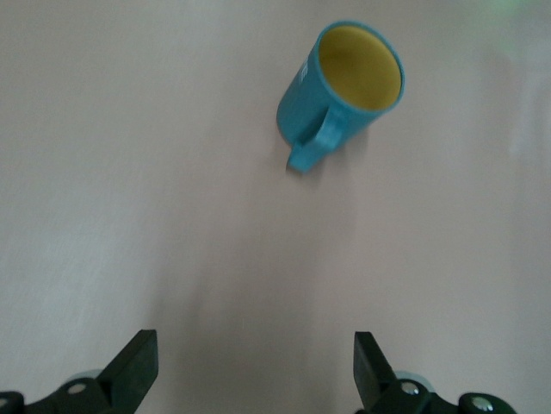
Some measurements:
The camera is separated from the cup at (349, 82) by 301 mm.
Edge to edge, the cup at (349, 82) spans 69 mm.
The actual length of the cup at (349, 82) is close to 115 mm.
